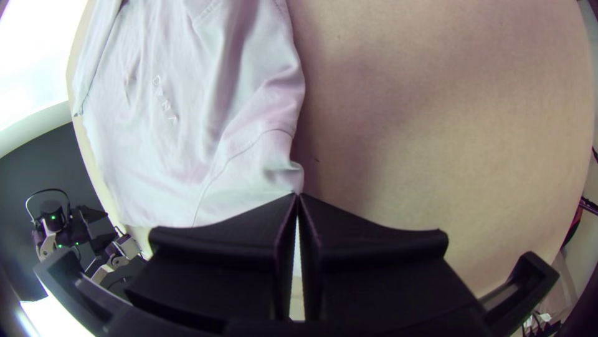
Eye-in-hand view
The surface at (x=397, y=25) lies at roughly 10.0 centimetres from the camera.
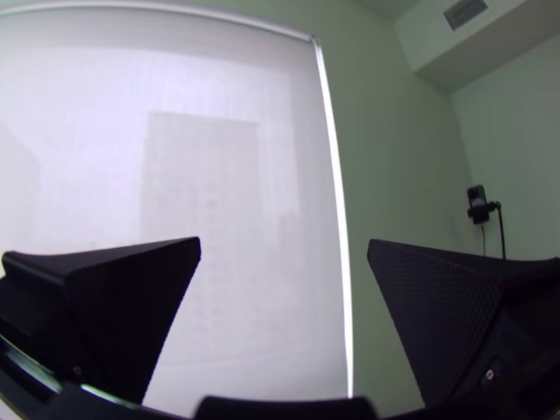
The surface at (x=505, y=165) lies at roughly 100.2 centimetres from the camera.
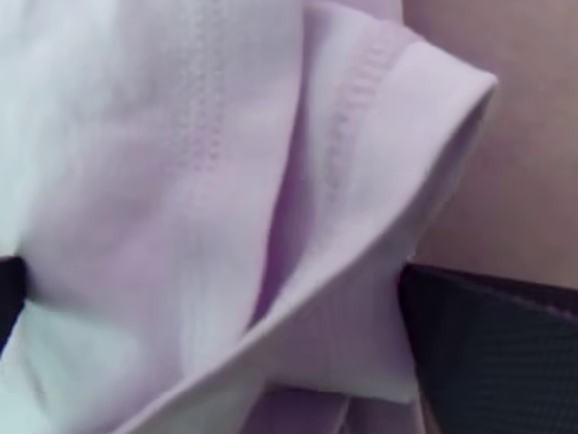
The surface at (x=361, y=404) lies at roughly 10.9 centimetres from the camera.
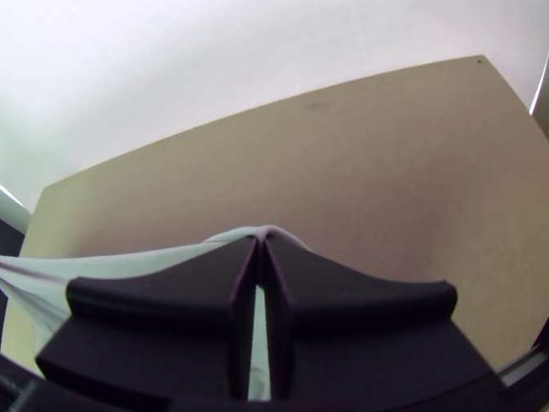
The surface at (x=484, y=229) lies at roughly 22.5 centimetres from the camera.
